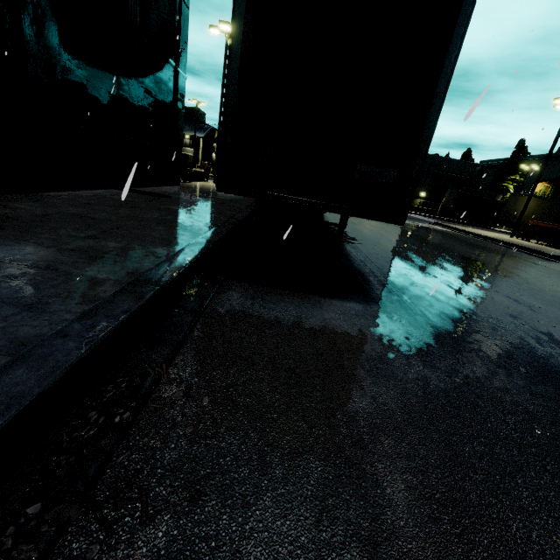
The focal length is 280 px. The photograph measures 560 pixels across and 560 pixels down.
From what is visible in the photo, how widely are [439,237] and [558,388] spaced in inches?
573

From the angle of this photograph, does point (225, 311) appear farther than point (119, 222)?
No

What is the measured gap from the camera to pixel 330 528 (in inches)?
52.4

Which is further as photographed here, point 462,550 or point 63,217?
point 63,217

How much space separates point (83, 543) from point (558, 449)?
9.86 ft

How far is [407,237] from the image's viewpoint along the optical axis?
509 inches

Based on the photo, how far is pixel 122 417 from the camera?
1605 mm

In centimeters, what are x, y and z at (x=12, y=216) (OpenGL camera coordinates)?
(-406, 96, -425)

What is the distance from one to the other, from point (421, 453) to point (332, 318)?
1.82m

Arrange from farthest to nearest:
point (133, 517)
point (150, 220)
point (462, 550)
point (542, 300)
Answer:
1. point (542, 300)
2. point (150, 220)
3. point (462, 550)
4. point (133, 517)

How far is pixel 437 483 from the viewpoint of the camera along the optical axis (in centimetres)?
164

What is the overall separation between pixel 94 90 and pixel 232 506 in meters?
10.3

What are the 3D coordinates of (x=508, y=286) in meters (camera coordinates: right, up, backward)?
(5.68, -0.16, -6.95)

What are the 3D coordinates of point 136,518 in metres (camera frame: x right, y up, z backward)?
(-0.63, -1.05, -1.23)

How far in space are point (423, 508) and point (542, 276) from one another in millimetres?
11269

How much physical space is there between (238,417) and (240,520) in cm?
58

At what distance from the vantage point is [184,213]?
23.5 feet

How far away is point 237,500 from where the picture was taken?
1370 mm

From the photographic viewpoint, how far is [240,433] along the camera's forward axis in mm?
1725

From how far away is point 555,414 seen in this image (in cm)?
245

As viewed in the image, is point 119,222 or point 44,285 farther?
point 119,222

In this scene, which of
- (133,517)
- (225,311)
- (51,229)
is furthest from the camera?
(51,229)

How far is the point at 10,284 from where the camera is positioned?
2.38 m
